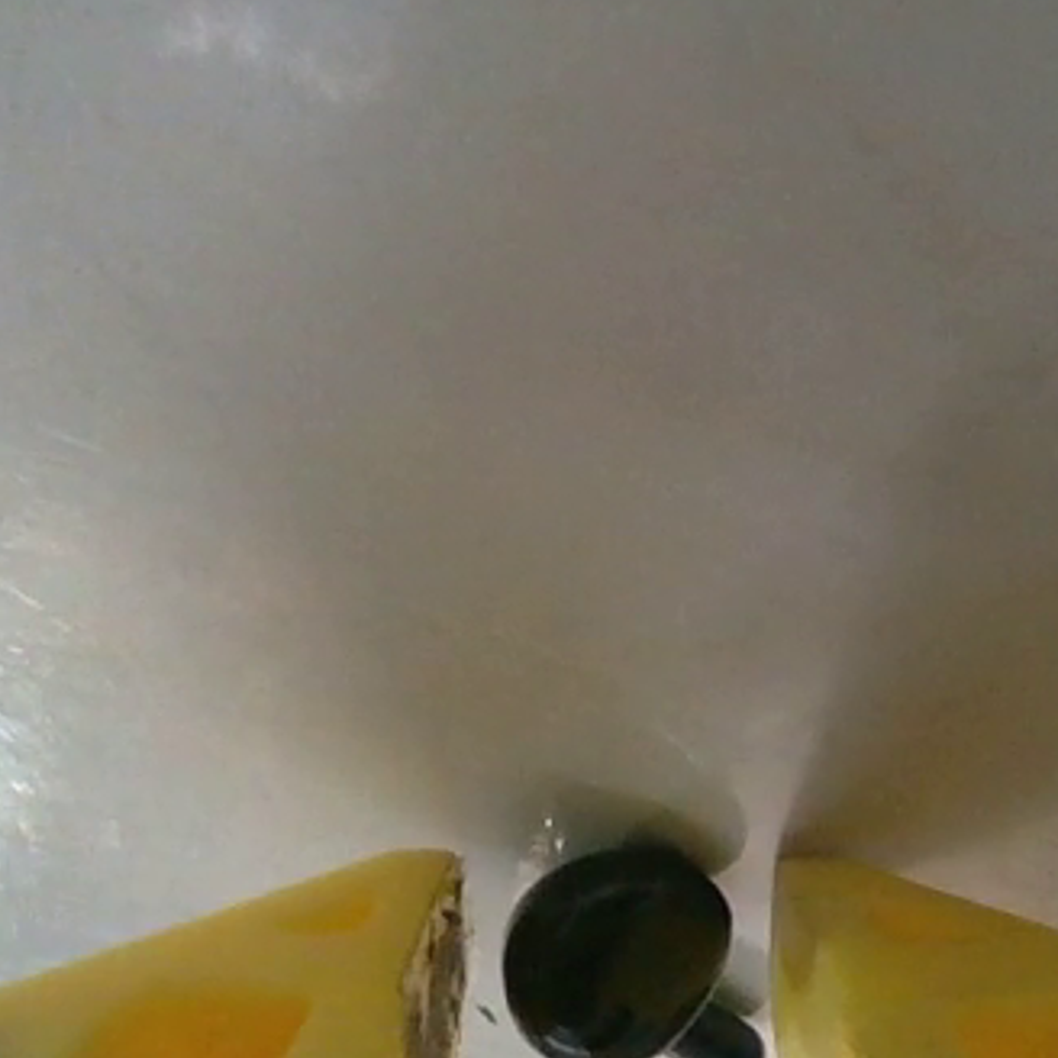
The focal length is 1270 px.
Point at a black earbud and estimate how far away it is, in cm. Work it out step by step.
Position in the image: (620, 940)
Edges: (510, 1011), (723, 958)
Size in pixels = √((723 − 510)² + (1011 − 958)²) = 219 px
Actual size ≈ 1.5 cm
Depth = focal length × actual size / size in pixels = 1270 × 1.5 / 219 = 8.7 cm
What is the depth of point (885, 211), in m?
0.051
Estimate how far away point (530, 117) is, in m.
0.052
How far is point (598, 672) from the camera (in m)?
0.077
